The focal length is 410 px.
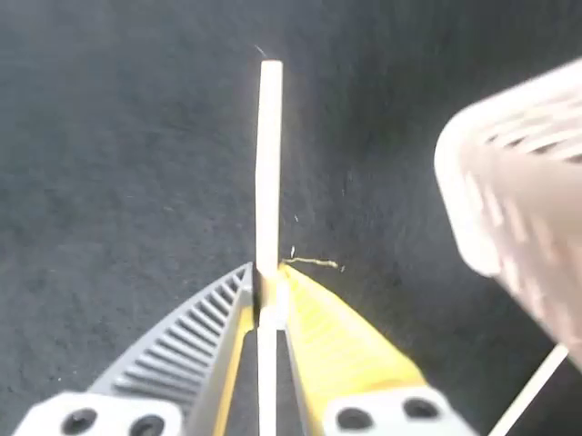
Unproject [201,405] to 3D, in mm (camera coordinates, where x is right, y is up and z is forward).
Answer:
(-15, -36, 78)

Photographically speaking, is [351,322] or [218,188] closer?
[351,322]

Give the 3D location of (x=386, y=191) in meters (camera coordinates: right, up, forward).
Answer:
(0.045, 0.009, 0.176)

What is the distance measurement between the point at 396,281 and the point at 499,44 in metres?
0.104

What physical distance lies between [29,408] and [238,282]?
0.184 m

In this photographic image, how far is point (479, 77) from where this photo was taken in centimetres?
16.0

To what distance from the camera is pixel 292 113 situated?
0.168 meters

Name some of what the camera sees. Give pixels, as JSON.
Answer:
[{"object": "basket", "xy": [518, 201]}]

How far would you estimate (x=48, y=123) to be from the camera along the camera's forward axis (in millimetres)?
176

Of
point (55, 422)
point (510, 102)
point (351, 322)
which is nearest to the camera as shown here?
point (55, 422)

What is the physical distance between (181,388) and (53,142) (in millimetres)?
141

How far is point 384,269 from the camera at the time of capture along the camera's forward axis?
186 millimetres

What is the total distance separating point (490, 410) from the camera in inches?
8.10

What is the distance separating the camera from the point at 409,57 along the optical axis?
15.9 centimetres

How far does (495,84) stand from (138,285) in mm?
176

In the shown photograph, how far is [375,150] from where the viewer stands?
0.171m

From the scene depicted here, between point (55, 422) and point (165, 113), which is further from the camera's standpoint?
point (165, 113)

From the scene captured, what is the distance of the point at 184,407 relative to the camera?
0.253ft
